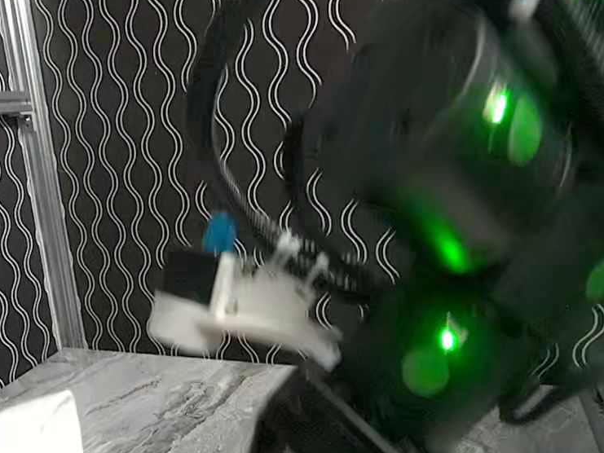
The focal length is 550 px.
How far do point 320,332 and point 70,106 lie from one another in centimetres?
74.7

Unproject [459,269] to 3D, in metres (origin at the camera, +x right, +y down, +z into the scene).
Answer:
(0.047, 0.014, 0.195)

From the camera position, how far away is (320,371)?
0.216m

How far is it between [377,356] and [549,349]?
0.055 metres

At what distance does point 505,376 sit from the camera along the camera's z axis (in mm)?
214

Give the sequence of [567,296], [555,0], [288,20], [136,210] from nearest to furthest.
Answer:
[555,0] → [567,296] → [288,20] → [136,210]

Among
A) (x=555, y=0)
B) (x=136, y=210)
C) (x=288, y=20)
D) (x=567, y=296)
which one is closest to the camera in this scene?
(x=555, y=0)

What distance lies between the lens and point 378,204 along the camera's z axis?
168 mm

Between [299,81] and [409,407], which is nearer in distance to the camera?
[409,407]

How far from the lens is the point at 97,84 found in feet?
2.678

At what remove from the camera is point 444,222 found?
17.5 centimetres

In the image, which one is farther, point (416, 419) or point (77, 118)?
point (77, 118)

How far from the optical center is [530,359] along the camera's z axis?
8.45 inches

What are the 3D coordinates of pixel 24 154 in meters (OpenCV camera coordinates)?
(-0.459, -0.117, 0.840)

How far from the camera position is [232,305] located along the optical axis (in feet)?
0.804

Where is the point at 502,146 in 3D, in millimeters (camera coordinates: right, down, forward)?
(49, -19, 165)

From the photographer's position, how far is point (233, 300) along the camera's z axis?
246 millimetres

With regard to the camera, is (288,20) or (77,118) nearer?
(288,20)

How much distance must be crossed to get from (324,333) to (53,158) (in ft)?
2.532

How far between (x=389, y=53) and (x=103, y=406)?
0.613 meters

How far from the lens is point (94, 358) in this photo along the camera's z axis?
80.9 cm

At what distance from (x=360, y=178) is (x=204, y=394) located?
574 millimetres

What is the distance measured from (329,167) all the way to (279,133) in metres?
0.583
